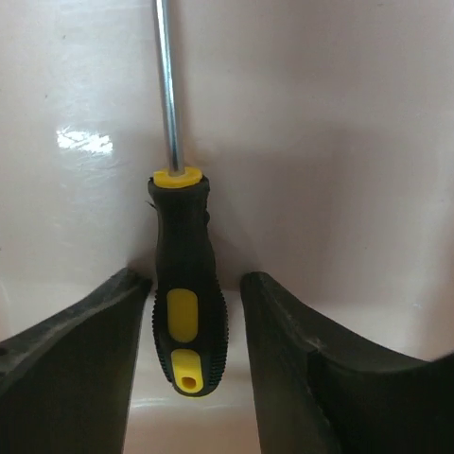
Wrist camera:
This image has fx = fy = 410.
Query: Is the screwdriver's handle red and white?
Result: No, the screwdriver's handle is black and yellow.
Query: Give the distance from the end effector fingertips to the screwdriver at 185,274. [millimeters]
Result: 26
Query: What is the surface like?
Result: It is a smooth, glossy, pale surface that reflects light.
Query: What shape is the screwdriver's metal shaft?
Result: It is a long, thin, straight rod.
